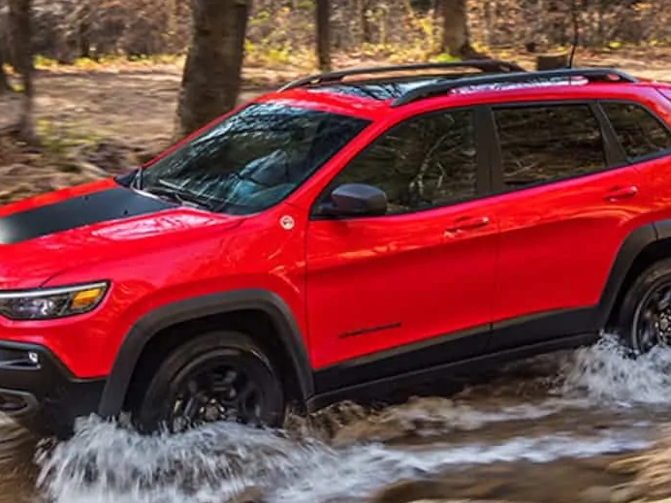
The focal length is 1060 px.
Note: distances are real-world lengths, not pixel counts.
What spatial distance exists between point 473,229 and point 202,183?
1496 millimetres

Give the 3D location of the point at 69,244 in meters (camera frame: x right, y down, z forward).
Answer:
(-1.24, -0.03, 4.90)

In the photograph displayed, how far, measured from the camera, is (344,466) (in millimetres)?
5372

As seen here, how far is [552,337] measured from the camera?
6.19m

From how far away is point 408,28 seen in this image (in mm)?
31726

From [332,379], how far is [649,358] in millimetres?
2328

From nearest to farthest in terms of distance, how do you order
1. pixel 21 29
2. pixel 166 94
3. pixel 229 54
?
pixel 229 54, pixel 21 29, pixel 166 94

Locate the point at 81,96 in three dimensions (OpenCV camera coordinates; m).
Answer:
(-4.56, -2.79, 18.95)

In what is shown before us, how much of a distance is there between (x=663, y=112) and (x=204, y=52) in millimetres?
4837

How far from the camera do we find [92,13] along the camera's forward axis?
34186mm

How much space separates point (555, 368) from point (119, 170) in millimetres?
6334

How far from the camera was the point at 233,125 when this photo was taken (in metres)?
6.34

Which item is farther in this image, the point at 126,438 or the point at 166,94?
the point at 166,94

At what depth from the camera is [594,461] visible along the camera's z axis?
552cm

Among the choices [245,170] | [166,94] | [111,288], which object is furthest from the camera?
[166,94]

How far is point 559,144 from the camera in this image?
6.25 m

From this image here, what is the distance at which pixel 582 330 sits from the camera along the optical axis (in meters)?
6.30

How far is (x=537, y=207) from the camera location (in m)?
5.95

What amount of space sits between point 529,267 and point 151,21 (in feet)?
98.1

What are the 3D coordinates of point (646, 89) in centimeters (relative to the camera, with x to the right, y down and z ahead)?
(200, -104, 683)

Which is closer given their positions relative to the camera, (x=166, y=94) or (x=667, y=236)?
(x=667, y=236)

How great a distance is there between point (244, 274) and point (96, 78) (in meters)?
19.1

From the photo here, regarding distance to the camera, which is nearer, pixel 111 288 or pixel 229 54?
pixel 111 288
